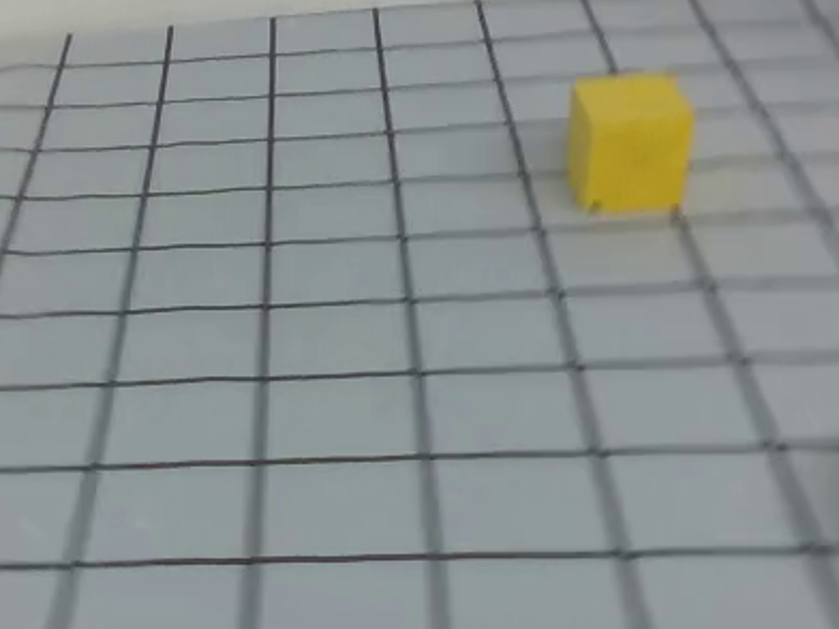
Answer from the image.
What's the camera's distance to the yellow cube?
Around 0.449 m
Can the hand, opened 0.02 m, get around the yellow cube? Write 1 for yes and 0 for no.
0
